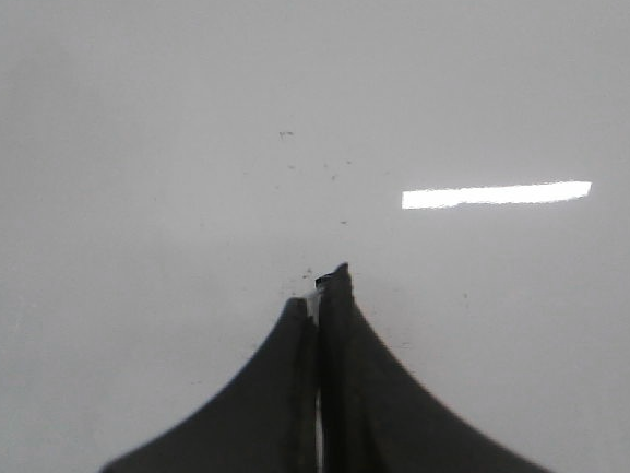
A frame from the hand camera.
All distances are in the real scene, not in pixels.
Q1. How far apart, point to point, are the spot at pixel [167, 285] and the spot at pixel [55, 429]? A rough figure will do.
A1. approx. 0.13 metres

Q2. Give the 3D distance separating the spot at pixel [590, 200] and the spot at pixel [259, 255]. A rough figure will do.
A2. approx. 0.21 metres

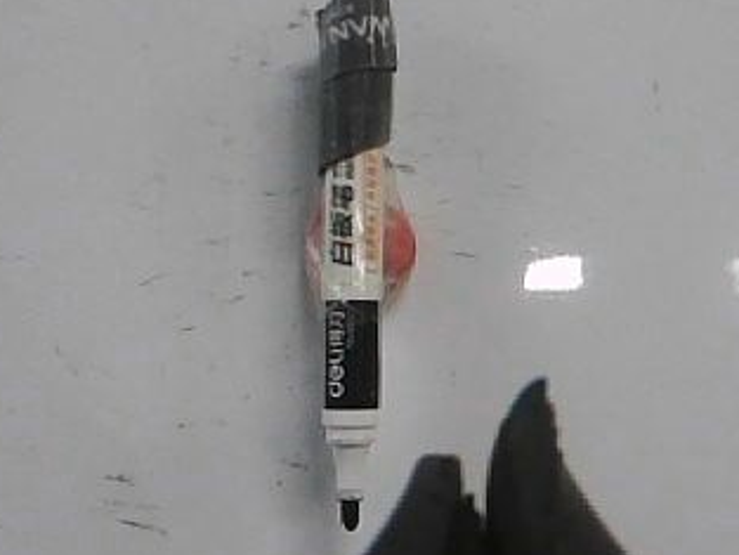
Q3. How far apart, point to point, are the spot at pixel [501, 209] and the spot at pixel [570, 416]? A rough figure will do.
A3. approx. 0.06 metres

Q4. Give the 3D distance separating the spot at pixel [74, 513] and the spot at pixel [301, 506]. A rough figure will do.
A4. approx. 0.06 metres

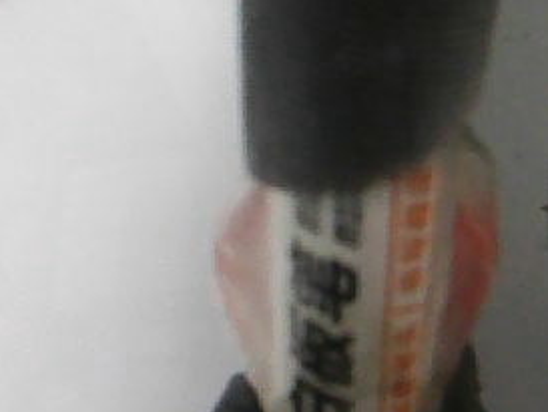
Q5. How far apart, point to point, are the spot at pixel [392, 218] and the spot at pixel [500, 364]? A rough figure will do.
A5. approx. 0.97 metres

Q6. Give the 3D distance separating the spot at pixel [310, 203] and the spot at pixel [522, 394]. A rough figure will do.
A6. approx. 0.97 metres

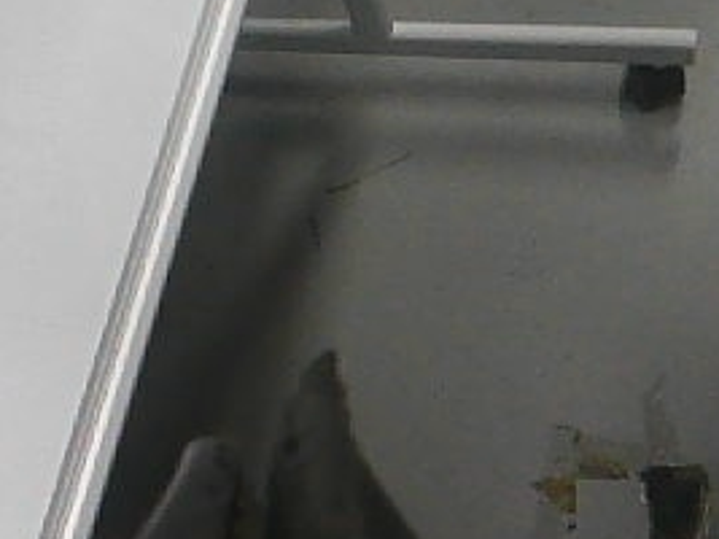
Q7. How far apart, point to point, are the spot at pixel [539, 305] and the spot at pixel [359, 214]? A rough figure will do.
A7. approx. 0.20 metres

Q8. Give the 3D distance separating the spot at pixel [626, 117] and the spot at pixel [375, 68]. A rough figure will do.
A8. approx. 0.26 metres

